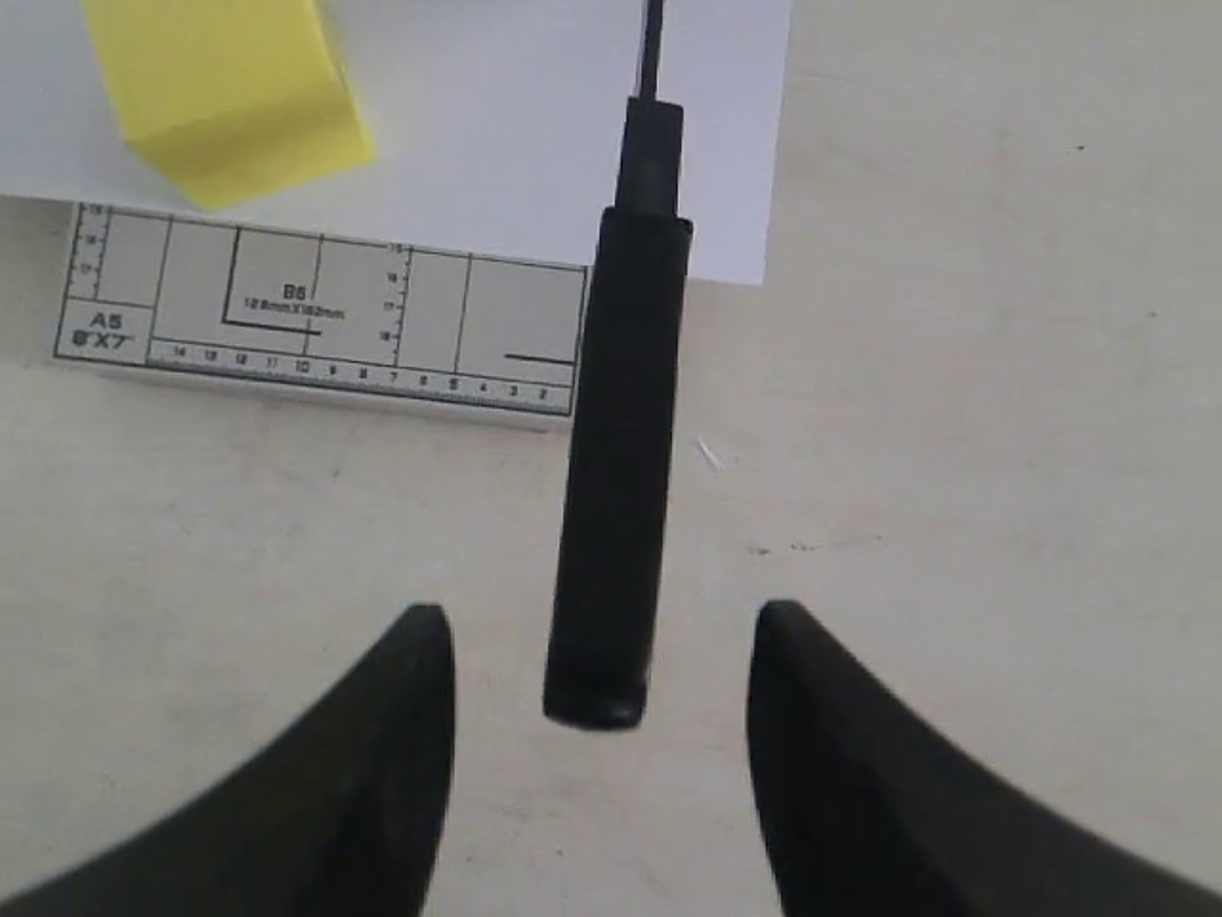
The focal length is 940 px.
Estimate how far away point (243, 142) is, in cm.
27.8
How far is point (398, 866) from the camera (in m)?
0.09
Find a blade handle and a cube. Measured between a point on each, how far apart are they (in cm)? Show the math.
Blade handle: pixel (623, 480), depth ≈ 17.4 cm
Cube: pixel (231, 85), depth ≈ 26.3 cm
Difference across the image ≈ 14.9 cm
Depth difference = 26.3 - 17.4 = 8.9 cm
Distance = sqrt(difference across the image^2 + depth difference^2) = sqrt(14.9^2 + 8.9^2) = 17.4 cm
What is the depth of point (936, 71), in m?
0.37
